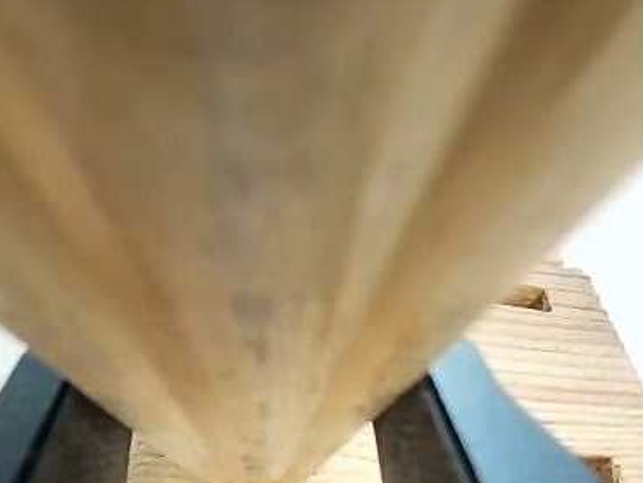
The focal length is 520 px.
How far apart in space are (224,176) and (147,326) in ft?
0.076

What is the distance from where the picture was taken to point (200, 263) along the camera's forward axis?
0.176 feet

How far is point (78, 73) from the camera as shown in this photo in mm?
42

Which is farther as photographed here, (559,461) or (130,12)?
(559,461)

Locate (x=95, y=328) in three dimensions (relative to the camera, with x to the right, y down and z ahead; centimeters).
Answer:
(-2.7, 1.0, 6.0)

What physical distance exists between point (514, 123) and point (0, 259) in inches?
2.04

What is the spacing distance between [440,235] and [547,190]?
1.1cm

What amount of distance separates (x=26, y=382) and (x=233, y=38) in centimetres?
5.3

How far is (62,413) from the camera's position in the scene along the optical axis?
0.203ft

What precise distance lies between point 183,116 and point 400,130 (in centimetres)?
1.9

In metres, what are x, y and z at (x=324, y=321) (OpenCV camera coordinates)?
(0.000, 0.010, 0.062)

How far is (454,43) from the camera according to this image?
0.046m

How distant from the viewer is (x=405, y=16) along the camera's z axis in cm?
4.4

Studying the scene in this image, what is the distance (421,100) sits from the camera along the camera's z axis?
1.89 inches

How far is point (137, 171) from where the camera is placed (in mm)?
47

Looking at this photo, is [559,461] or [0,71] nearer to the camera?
[0,71]

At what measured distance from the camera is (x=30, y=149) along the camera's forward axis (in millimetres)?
45

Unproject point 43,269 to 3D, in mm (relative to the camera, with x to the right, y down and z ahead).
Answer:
(-29, 3, 52)

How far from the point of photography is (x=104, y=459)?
70 millimetres

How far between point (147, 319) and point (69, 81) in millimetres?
28
